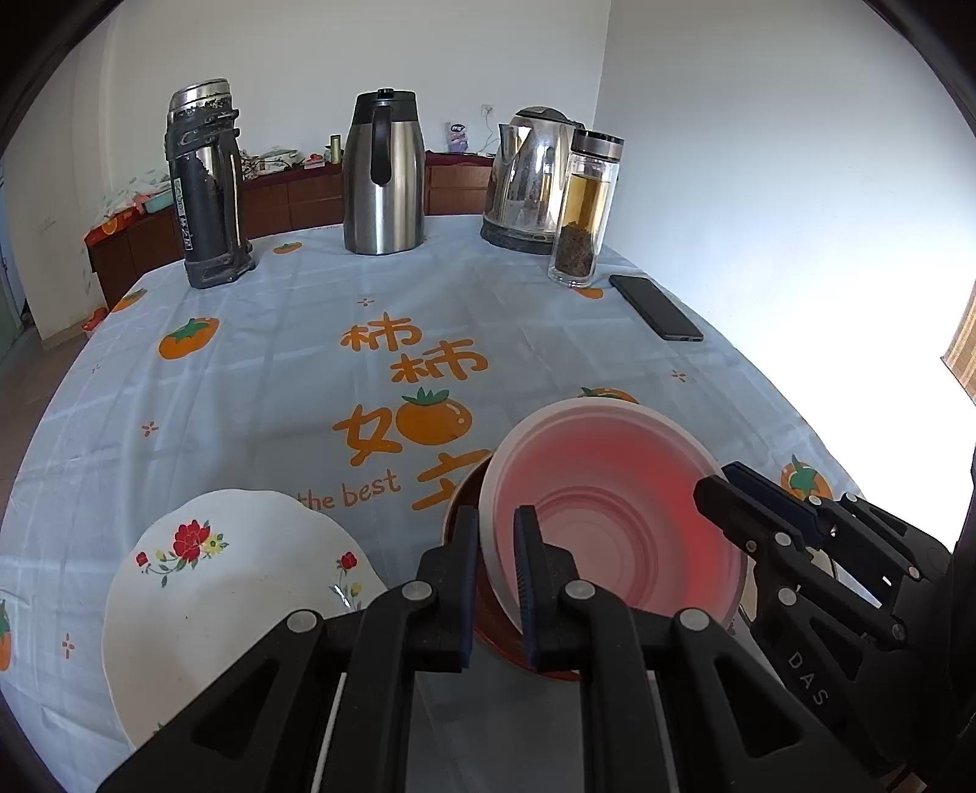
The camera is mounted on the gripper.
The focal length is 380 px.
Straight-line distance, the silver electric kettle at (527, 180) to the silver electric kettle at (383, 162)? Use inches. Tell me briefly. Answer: 9.1 inches
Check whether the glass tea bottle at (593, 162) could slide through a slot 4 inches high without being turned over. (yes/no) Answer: no
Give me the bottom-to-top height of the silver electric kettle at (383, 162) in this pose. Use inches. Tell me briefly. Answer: Its top is 9.0 inches up.
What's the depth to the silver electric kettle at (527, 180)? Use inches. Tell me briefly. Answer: About 19.6 inches.
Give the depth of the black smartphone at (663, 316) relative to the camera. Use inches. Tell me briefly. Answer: 17.3 inches or so.
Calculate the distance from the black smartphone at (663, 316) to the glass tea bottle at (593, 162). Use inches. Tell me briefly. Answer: Roughly 8.6 inches.
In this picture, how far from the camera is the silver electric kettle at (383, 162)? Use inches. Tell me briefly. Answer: It's roughly 15.0 inches from the lens.
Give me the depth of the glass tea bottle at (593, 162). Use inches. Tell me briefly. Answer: Roughly 14.4 inches.
